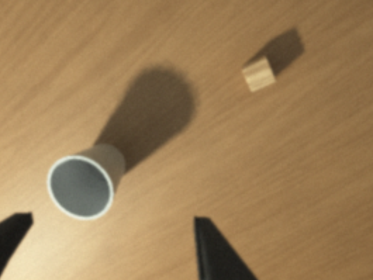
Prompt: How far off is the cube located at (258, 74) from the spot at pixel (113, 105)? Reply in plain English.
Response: A straight line from the spot at pixel (113, 105) to the cube located at (258, 74) would be 17.7 centimeters long.

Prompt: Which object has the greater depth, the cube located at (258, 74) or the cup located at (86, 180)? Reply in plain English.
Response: Given the cube located at (258, 74) and the cup located at (86, 180), the farther one from the lens is the cup.

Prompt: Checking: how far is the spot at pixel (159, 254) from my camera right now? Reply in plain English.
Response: The camera sees the spot at pixel (159, 254) at a depth of 50.4 centimeters.

